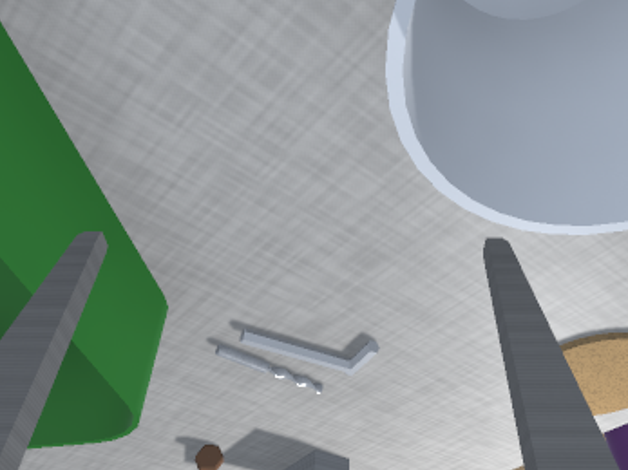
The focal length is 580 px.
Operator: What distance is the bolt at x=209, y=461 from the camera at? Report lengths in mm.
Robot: 385 millimeters, roughly.
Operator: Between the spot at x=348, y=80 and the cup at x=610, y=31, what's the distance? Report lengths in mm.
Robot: I'd say 79 millimeters.
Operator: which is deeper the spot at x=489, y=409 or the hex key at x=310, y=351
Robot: Probably the spot at x=489, y=409.
